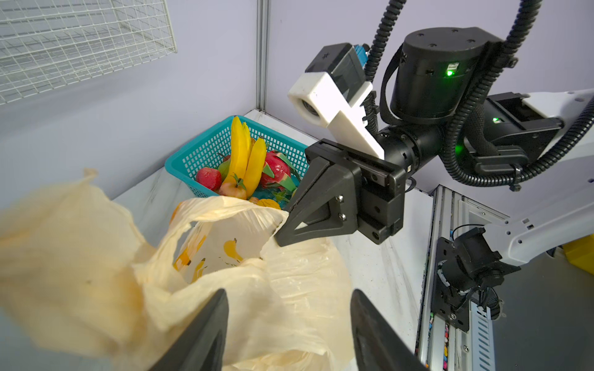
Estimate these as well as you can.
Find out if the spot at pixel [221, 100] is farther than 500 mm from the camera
yes

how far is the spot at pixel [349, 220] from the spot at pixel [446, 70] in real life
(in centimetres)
13.6

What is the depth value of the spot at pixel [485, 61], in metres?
0.160

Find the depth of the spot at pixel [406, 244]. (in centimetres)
53.8

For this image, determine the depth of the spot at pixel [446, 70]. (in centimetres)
16.3

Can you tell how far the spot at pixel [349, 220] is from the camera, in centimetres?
19.5

